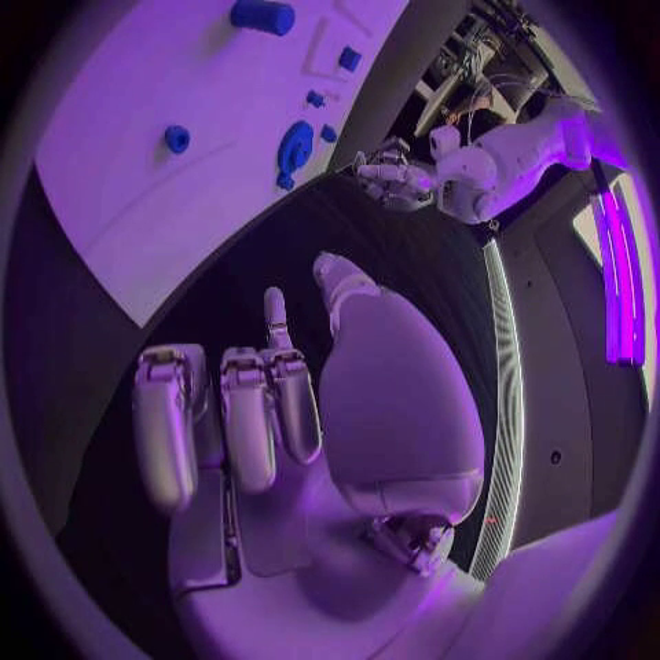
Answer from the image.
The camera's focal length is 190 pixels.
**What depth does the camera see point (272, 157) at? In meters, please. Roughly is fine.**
0.19m.

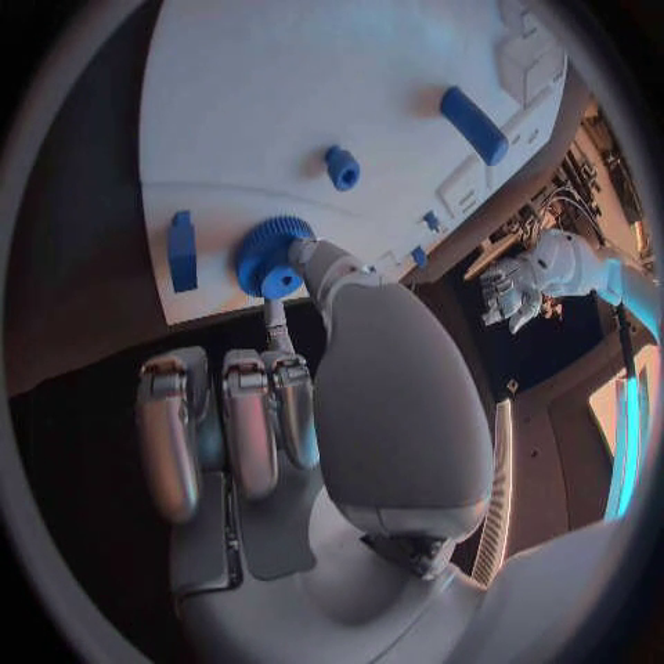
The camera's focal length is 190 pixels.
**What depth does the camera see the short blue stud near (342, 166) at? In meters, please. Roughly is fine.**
0.07m.

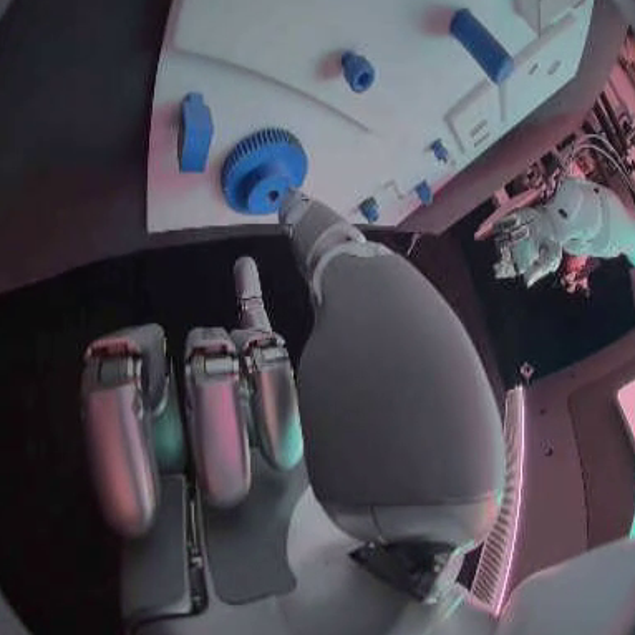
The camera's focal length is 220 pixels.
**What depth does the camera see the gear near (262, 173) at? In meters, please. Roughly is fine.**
0.12m.

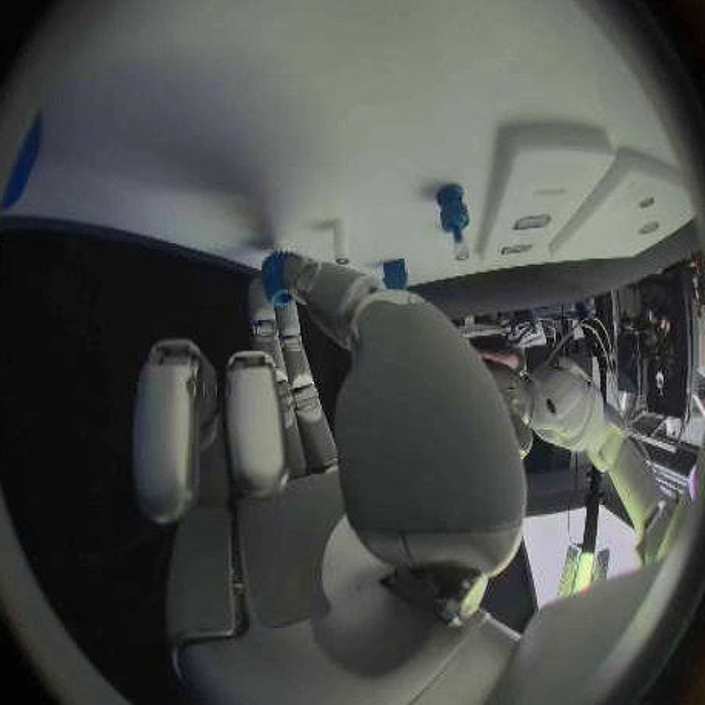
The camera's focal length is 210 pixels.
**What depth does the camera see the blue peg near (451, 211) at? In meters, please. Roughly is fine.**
0.08m.

